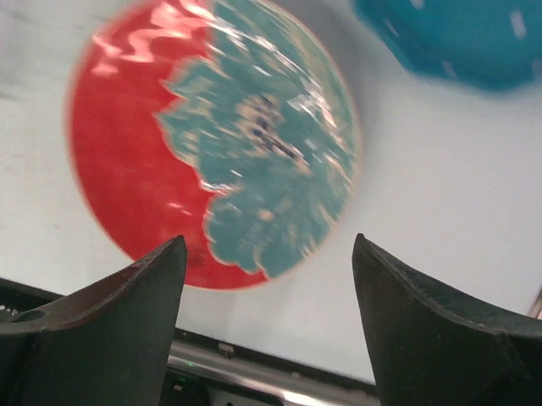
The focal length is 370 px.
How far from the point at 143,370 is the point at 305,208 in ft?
0.607

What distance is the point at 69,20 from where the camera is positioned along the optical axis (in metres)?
0.274

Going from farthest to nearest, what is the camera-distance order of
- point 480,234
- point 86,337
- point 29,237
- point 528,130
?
point 29,237 → point 480,234 → point 528,130 → point 86,337

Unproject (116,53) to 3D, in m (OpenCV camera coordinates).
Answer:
(-0.108, -0.105, 0.255)

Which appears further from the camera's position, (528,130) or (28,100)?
(28,100)

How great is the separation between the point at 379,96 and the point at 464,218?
0.110 metres

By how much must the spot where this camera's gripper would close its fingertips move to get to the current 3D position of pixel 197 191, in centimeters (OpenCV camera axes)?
(-5.7, -2.6, 13.9)

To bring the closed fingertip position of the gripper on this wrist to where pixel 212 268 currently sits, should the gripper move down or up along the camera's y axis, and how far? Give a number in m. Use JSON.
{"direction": "down", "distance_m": 0.036}

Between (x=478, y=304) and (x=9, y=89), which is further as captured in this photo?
(x=9, y=89)

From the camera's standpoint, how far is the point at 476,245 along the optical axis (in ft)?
0.895

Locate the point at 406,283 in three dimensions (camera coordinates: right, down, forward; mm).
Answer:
(35, 21, 94)

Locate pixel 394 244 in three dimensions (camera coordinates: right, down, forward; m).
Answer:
(0.096, 0.032, 0.283)

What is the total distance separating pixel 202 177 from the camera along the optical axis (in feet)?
0.939

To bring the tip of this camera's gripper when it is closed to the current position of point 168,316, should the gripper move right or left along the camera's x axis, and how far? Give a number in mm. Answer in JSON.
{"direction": "left", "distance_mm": 33}

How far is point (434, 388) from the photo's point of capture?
75 mm

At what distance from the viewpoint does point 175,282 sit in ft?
0.423

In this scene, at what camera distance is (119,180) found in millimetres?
286

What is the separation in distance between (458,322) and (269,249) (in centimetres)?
21.6

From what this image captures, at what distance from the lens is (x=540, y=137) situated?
245mm

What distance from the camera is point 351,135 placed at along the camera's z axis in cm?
25.2

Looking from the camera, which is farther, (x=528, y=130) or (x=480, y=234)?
(x=480, y=234)

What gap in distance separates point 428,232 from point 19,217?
357 mm

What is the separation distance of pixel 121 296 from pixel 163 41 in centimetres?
21.8

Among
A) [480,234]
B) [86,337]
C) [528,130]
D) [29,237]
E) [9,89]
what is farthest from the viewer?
[29,237]

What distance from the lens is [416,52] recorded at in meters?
0.232

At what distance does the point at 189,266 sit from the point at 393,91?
0.665ft

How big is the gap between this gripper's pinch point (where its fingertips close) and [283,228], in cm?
12.7
